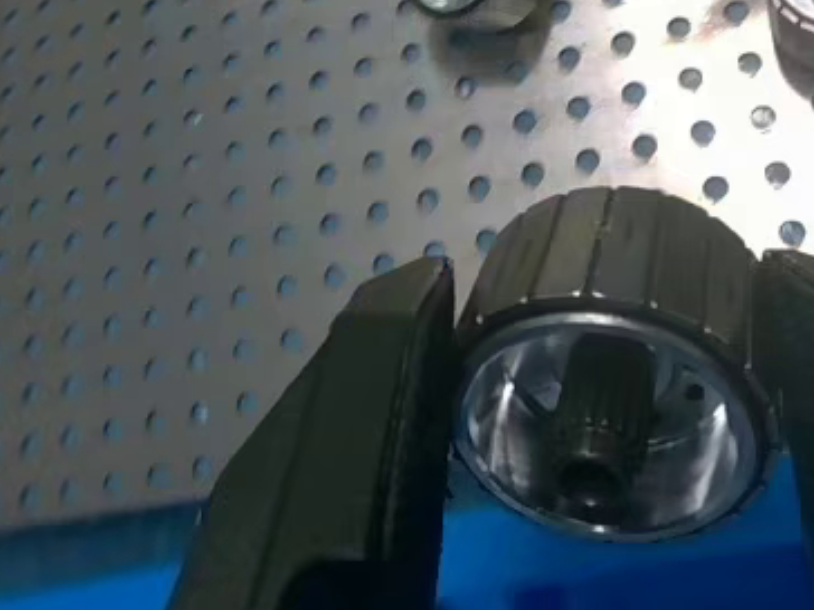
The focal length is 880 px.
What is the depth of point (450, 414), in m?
0.09
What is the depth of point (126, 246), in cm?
27.2
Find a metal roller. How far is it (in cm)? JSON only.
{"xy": [611, 378], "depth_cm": 9.2}
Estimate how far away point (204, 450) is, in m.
0.25
